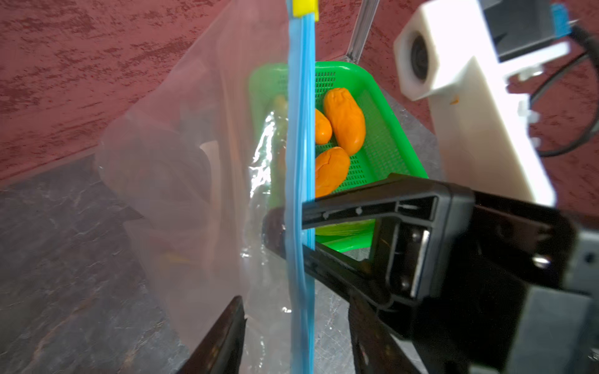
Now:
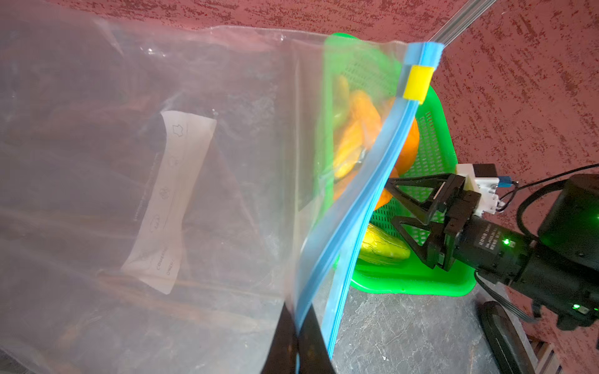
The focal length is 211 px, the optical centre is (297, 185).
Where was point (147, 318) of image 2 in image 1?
[177, 333]
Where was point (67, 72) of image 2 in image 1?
[88, 189]
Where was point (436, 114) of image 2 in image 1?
[369, 86]
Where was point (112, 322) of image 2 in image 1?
[154, 342]
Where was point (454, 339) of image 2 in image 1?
hidden
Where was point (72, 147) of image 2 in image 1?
[102, 236]
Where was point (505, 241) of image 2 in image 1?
moved
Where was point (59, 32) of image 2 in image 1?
[77, 166]
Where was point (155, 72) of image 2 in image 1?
[142, 162]
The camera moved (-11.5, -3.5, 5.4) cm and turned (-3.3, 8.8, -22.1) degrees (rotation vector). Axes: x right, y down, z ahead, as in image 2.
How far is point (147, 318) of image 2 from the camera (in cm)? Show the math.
In image 1: (177, 333)
Lens distortion: small, but non-square pixels can throw off triangulation
Estimated depth ≈ 21.3 cm
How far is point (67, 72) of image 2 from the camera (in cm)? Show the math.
In image 1: (88, 189)
Lens distortion: small, but non-square pixels can throw off triangulation
Estimated depth ≈ 25.3 cm
